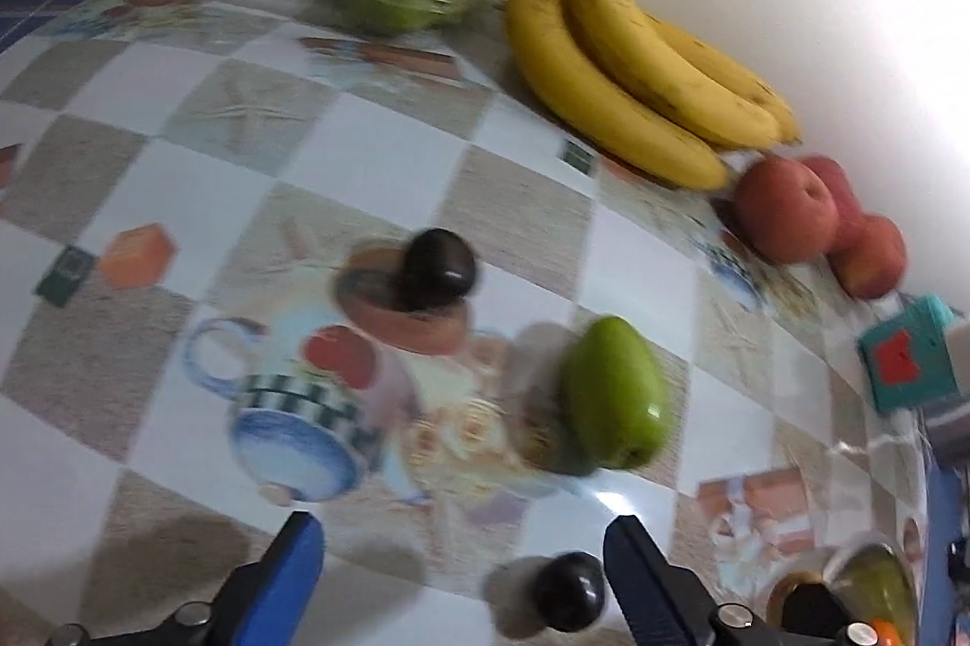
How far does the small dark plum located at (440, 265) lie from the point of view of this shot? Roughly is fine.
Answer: 6 inches
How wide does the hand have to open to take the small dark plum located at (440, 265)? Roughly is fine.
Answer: 1 inch
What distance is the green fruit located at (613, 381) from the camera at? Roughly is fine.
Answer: 6 inches
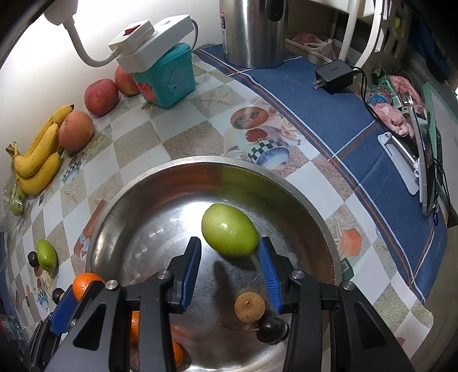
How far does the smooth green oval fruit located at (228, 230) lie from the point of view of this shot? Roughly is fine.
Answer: 5 inches
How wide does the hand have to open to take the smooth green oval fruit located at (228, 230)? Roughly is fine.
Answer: 2 inches
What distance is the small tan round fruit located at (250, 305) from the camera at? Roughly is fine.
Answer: 5 inches
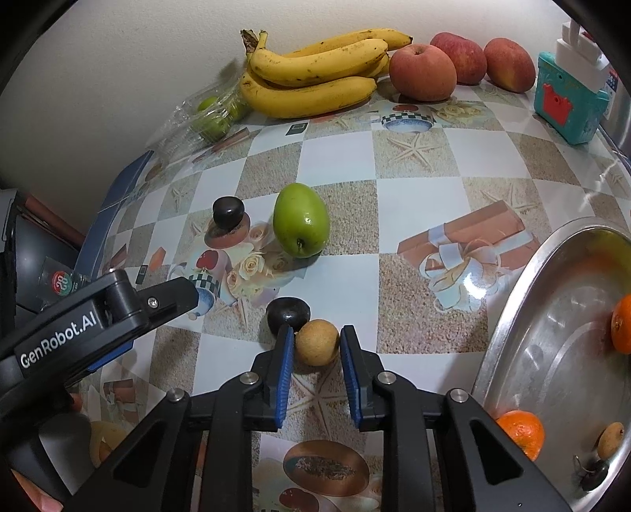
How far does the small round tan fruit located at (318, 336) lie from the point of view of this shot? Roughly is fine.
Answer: 5 inches
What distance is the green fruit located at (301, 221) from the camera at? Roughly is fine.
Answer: 5 inches
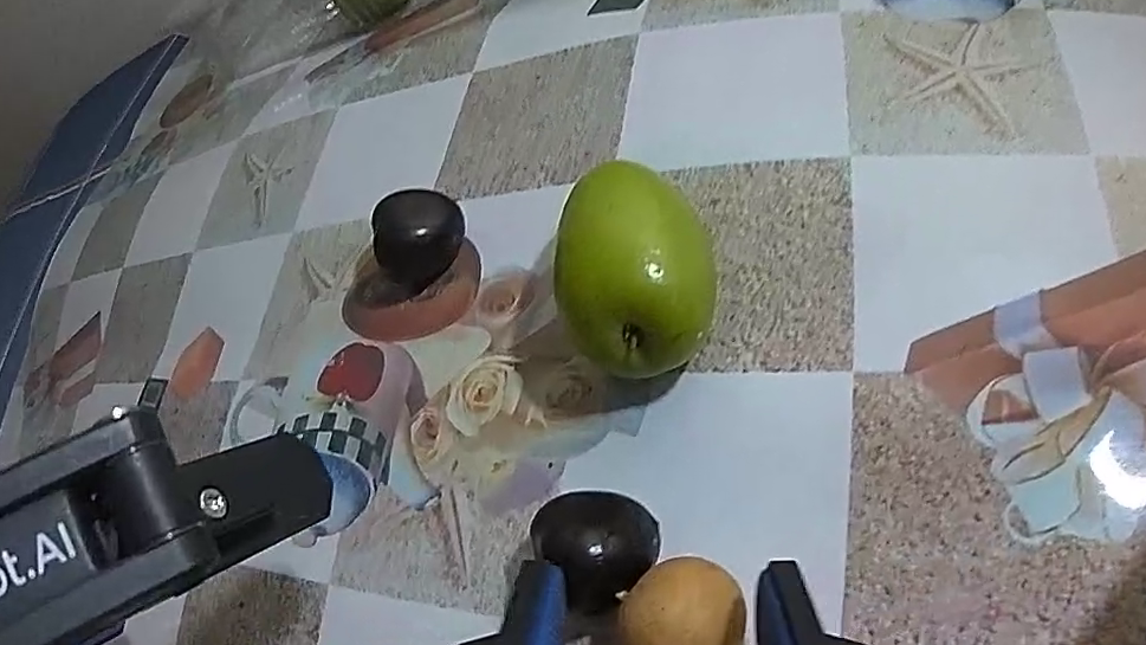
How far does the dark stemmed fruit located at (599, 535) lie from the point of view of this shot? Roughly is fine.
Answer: 5 inches
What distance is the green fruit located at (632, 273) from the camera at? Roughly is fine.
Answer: 6 inches
